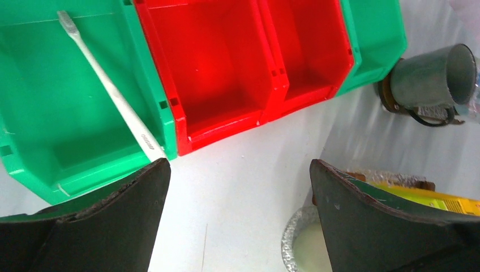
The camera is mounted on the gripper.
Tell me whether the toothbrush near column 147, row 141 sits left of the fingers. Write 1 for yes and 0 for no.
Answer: 1
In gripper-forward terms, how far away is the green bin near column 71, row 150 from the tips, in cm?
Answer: 6.6 cm
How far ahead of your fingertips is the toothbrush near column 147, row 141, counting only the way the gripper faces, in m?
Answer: 0.063 m
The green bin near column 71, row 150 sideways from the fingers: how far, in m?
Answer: Left by 0.172 m
